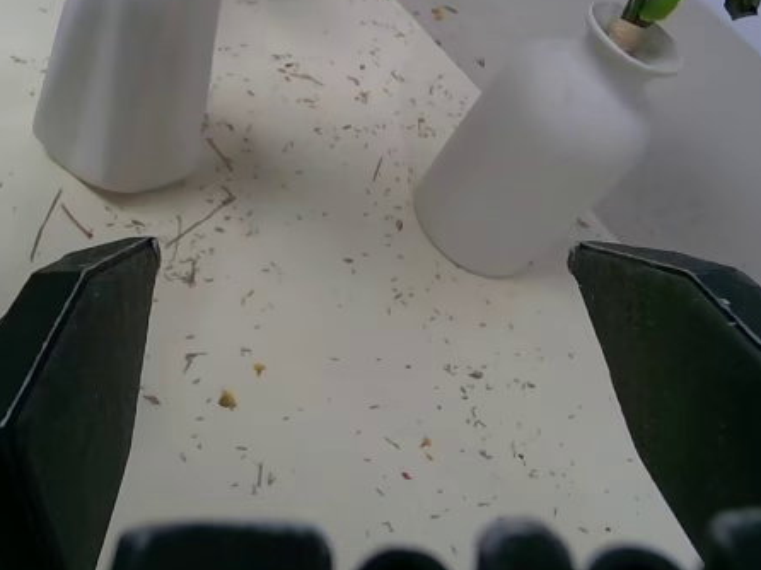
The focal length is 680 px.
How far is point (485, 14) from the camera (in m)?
0.543
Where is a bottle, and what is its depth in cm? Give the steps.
Position in the image: (536, 161)
Edges: (483, 92), (615, 186)
Apparent span = sqrt((615 - 483)^2 + (186 - 92)^2) = 162 px
Physical span: about 7.5 cm
Distance from the camera = focal length * physical span / apparent span = 680 * 7.5 / 162 = 31.5 cm
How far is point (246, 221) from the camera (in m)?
0.334
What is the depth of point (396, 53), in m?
0.466
